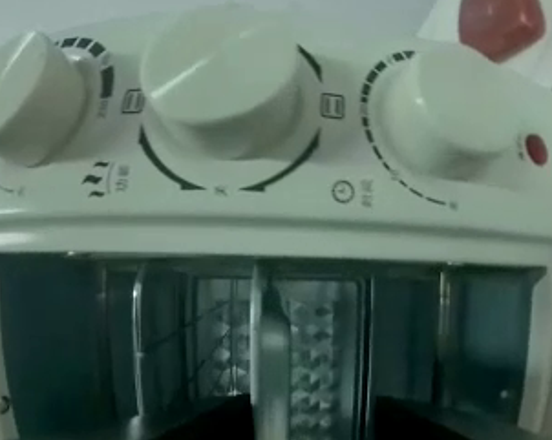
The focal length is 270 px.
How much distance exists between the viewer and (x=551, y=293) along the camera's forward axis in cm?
7.2

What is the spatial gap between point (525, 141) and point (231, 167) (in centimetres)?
9.9

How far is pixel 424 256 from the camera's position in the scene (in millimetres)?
75

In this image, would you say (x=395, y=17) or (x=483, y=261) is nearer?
(x=483, y=261)

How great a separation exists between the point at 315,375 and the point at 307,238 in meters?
0.278

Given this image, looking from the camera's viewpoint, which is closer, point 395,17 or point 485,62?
point 485,62

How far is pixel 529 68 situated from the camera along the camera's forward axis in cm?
10.8

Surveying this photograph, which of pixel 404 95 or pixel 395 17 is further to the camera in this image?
pixel 395 17

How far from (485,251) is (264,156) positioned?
73mm

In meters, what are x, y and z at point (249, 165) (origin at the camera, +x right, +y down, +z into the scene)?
(-0.007, -0.014, 0.070)

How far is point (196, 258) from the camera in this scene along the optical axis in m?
0.091

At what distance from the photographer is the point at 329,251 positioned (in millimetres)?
73

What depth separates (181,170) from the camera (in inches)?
2.74

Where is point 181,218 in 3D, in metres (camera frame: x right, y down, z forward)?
(-0.024, -0.001, 0.070)

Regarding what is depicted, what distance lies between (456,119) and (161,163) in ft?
0.241

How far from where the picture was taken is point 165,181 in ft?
0.227

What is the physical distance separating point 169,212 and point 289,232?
0.104 ft

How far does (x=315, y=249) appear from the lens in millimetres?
75

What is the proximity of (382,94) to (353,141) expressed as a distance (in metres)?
0.017

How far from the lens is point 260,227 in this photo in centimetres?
7.7

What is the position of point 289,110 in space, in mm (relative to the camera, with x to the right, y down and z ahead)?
(3, -27, 66)
